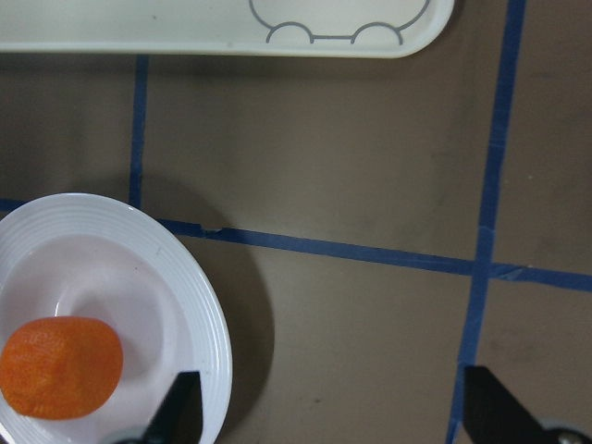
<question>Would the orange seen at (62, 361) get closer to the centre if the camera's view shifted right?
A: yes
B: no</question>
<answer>B: no</answer>
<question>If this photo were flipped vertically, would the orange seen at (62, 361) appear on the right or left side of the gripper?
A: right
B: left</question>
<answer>B: left</answer>
